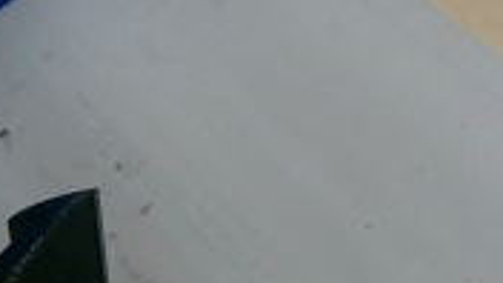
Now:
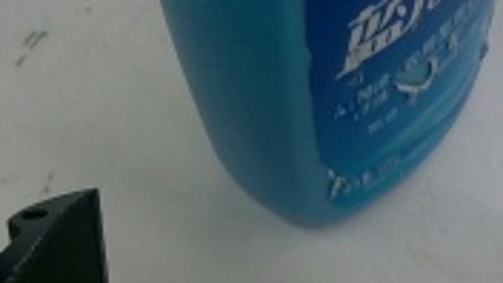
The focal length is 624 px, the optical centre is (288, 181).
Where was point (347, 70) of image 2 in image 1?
out of view
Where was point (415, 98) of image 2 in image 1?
out of view
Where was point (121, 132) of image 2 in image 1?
out of view
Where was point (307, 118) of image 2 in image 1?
out of view
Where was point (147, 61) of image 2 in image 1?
out of view
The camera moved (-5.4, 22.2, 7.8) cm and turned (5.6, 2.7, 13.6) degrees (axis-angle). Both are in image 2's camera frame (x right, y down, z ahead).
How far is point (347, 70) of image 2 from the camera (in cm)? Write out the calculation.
Same point in image 1: out of view, so can't triangulate
Depth ≈ 11.6 cm
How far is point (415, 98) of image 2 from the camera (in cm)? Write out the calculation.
Same point in image 1: out of view, so can't triangulate
Depth ≈ 14.2 cm
